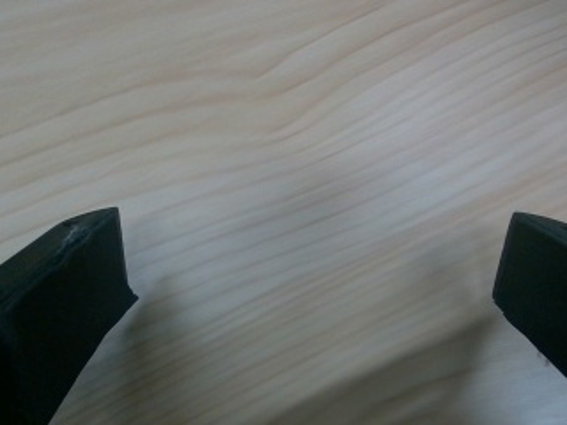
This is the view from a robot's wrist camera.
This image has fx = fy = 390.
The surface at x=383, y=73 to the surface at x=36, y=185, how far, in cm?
12.2 centimetres.
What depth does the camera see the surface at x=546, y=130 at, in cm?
12.8 centimetres.
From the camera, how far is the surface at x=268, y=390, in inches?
3.7 inches.
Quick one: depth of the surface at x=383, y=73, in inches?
5.5 inches.
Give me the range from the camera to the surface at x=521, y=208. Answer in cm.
11.5 centimetres.
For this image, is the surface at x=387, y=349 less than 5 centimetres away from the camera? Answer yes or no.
No.
